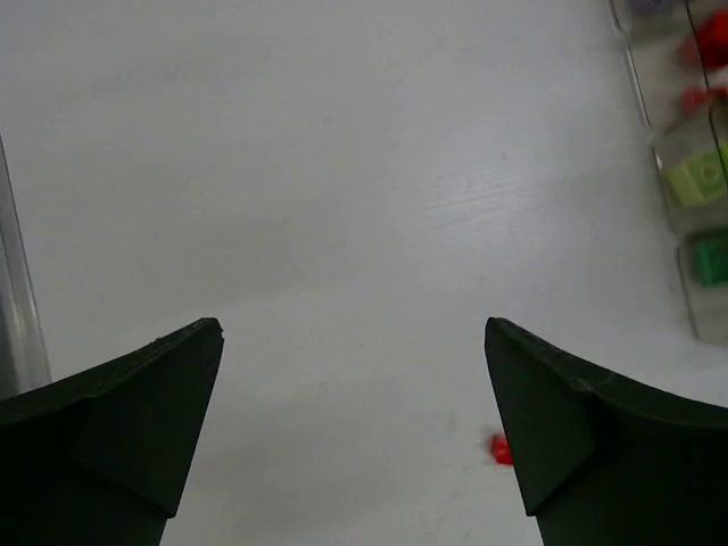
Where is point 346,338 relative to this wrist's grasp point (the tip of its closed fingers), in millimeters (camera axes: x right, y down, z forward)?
(-9, 27, 175)

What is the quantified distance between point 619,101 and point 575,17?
2.84 inches

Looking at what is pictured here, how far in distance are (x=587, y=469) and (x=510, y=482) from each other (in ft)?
0.87

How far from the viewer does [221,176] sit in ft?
1.09

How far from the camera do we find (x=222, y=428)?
325 millimetres

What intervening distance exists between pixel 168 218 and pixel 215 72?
0.12 m

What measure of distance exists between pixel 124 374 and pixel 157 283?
258mm

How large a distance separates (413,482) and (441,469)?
2.3cm

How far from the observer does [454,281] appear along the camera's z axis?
32.4cm

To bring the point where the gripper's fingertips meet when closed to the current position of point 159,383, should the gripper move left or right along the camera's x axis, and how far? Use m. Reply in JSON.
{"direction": "left", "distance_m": 0.045}

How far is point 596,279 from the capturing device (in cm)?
32.2

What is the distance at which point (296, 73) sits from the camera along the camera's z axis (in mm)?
335

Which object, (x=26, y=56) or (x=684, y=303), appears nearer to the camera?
(x=684, y=303)

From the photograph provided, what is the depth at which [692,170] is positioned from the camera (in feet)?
0.99

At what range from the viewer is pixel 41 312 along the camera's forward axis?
0.33m

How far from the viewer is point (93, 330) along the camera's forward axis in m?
0.33

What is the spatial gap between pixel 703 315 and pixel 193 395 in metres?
0.35

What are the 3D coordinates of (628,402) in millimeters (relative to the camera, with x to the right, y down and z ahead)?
(45, 21, 77)

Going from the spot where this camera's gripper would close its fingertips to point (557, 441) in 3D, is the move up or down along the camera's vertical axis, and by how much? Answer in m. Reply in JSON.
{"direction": "down", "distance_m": 0.018}

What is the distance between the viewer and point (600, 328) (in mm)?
320

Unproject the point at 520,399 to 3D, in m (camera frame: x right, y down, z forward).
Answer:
(0.041, 0.032, 0.117)

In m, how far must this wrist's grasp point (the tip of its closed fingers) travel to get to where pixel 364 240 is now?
0.18

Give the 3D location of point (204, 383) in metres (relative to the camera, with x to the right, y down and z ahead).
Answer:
(-0.050, 0.032, 0.137)
